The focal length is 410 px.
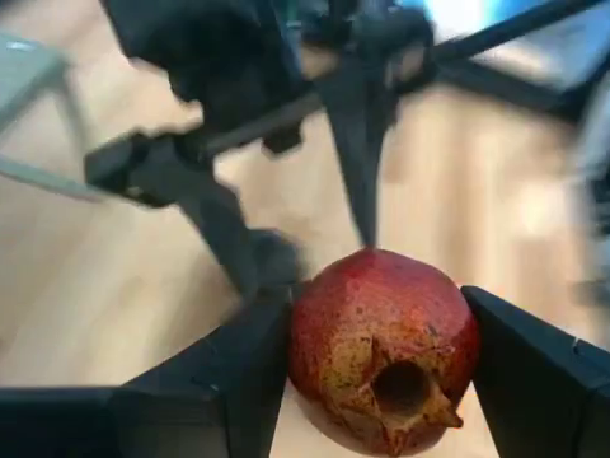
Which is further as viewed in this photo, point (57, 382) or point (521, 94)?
point (521, 94)

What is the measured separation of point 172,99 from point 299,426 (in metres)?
0.37

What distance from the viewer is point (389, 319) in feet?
0.27

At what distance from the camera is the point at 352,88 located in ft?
0.59

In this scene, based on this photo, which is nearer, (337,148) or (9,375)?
(337,148)

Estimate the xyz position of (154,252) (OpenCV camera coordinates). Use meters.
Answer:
(-0.129, 0.020, 0.368)

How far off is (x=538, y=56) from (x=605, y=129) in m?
0.23

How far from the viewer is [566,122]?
0.58 meters

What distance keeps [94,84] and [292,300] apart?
18.29 inches

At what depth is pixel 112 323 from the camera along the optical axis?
1.083 feet

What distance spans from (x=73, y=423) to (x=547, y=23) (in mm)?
628

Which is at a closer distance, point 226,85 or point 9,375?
point 226,85

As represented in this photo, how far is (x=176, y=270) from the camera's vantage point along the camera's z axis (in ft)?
1.19

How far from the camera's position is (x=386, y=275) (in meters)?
0.09

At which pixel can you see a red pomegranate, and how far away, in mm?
(383,349), 80 mm

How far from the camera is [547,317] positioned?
1.292 ft

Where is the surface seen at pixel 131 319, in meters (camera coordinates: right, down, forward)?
(-0.134, 0.071, 0.333)

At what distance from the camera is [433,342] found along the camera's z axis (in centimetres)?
8.0
